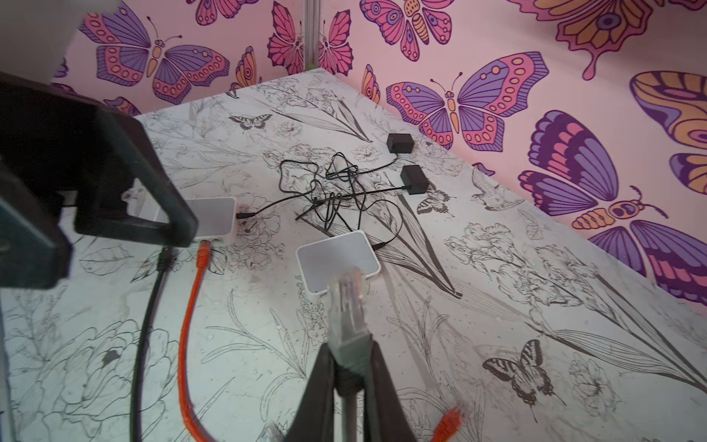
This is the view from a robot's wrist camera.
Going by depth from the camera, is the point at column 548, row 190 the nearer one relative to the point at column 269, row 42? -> yes
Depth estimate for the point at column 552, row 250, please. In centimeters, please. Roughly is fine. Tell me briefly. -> The point at column 552, row 250 appears at a camera distance of 42 centimetres.
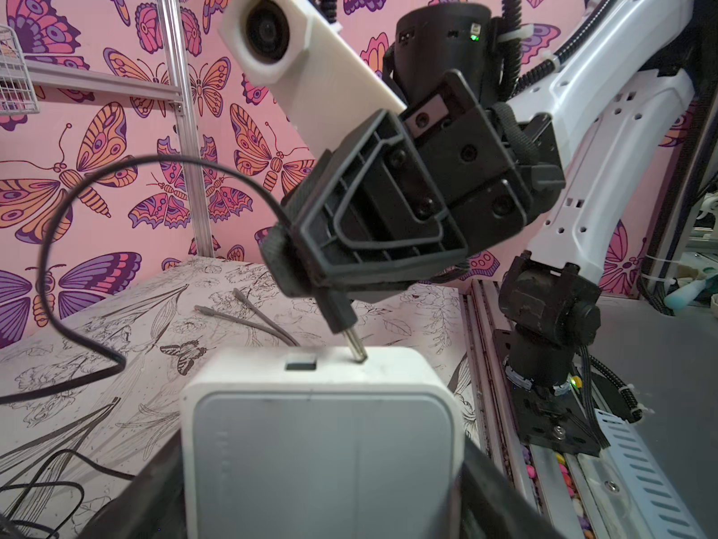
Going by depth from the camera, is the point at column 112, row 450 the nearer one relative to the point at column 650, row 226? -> yes
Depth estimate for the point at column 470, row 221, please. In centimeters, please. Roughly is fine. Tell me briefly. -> The point at column 470, row 221 appears at a camera distance of 13 centimetres.
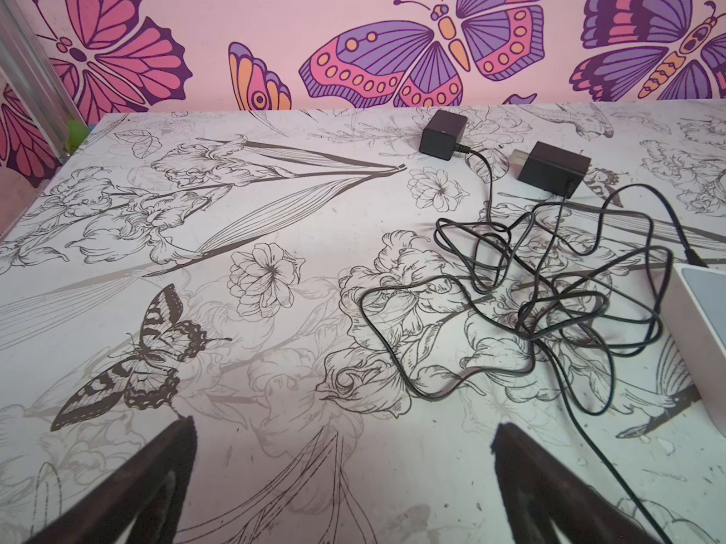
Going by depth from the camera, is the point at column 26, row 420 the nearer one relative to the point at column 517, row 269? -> yes
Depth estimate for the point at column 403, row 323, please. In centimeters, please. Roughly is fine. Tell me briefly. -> The point at column 403, row 323 appears at a camera distance of 20 centimetres.
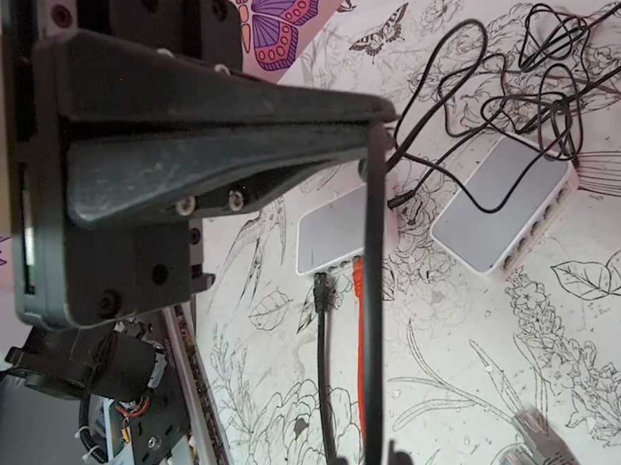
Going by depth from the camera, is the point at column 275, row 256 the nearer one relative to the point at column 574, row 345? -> no
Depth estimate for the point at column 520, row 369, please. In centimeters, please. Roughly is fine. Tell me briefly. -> The point at column 520, row 369 appears at a camera distance of 30 centimetres.
